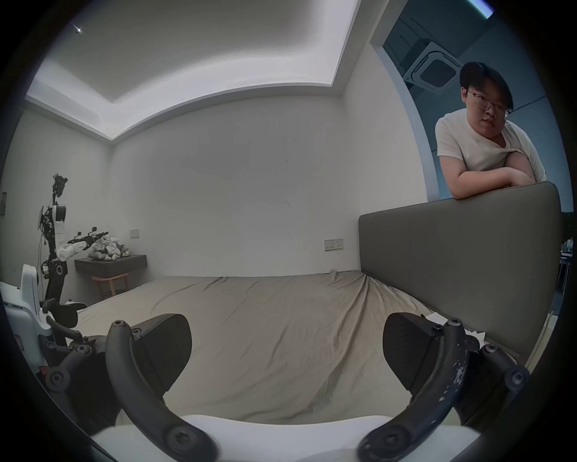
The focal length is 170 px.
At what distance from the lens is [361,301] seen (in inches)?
32.63

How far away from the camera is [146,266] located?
4.810 ft

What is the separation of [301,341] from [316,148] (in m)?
1.523

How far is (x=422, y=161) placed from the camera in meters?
0.660

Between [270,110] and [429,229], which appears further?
[270,110]

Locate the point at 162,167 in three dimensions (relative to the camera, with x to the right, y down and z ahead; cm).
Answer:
(-138.2, -69.8, 145.0)

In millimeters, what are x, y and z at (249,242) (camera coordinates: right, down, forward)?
(-343, 101, 1483)

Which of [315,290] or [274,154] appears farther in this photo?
[274,154]

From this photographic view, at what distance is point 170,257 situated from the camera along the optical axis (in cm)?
147.1

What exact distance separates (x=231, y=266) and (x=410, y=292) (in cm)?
139.7

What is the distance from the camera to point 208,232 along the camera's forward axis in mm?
1474

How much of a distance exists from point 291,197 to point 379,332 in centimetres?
122.3

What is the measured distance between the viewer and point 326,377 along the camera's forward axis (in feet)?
1.180

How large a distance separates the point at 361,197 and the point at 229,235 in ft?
4.128

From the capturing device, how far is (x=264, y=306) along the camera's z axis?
889 millimetres

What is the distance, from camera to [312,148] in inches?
58.14

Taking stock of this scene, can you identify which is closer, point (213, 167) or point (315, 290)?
point (315, 290)
